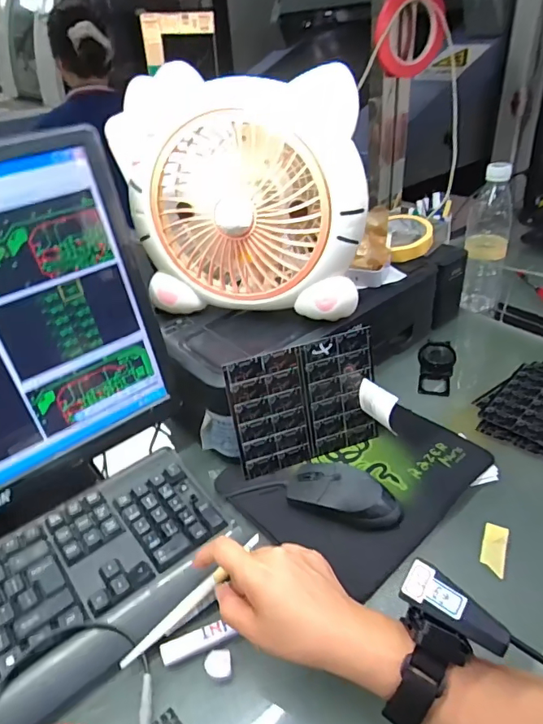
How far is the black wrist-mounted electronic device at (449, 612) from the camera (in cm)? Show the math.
Edge pixels: (406, 576), (510, 641)
Real size ≈ 8.2 cm
Apparent size = √((510 - 406)² + (641 - 576)²) = 123 px
Focal length ≈ 480 px
Distance = focal length × real size / apparent size = 480 × 8.2 / 123 = 32.0 cm
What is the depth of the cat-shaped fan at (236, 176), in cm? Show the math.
Edge pixels: (128, 191), (368, 191)
Real size ≈ 26.6 cm
Apparent size = 368 - 128 = 240 px
Distance = focal length × real size / apparent size = 480 × 26.6 / 240 = 53.2 cm
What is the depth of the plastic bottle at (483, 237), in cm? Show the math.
Edge pixels: (498, 162), (476, 312)
Real size ≈ 24.7 cm
Apparent size = √((498 - 476)² + (312 - 162)²) = 152 px
Distance = focal length × real size / apparent size = 480 × 24.7 / 152 = 78.0 cm
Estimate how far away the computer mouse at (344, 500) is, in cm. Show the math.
Edge pixels: (290, 475), (402, 516)
Real size ≈ 12.3 cm
Apparent size = √((402 - 290)² + (516 - 475)²) = 119 px
Distance = focal length × real size / apparent size = 480 × 12.3 / 119 = 49.6 cm
